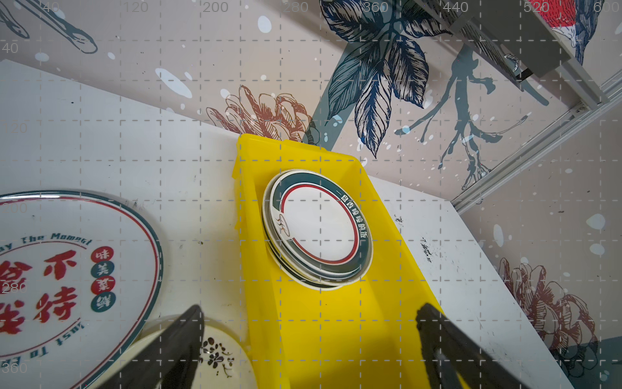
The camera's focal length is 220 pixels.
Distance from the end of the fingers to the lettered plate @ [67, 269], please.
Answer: 11.1 inches
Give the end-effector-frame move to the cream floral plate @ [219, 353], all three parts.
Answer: 3.7 inches left, 6.4 inches down and 2.9 inches forward
